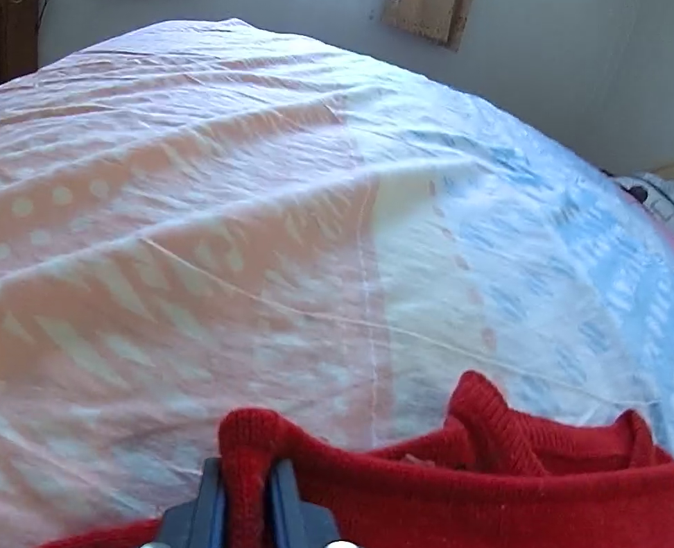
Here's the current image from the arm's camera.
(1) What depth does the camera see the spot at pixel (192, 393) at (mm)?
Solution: 126 mm
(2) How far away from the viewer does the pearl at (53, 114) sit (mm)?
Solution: I'd need a view that shows the pearl, and this one doesn't.
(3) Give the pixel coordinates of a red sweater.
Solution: (530, 537)
